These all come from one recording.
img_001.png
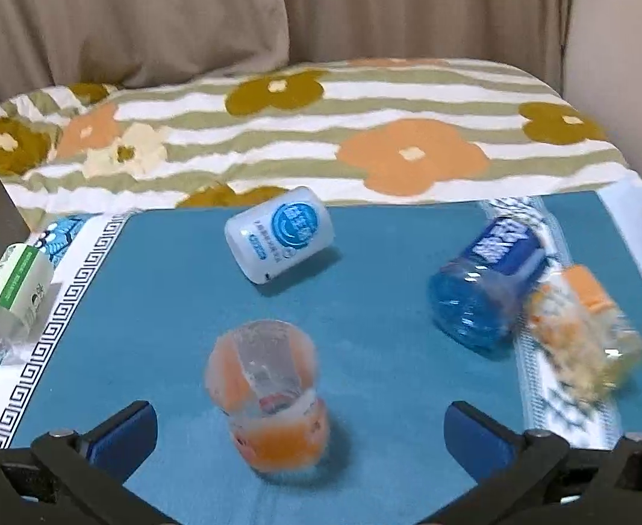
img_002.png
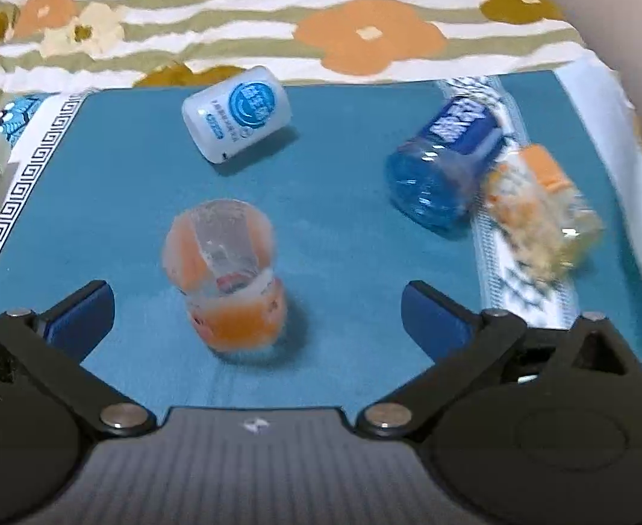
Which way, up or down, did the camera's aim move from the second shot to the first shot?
up

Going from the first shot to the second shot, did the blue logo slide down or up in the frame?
up

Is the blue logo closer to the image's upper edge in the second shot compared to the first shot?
yes

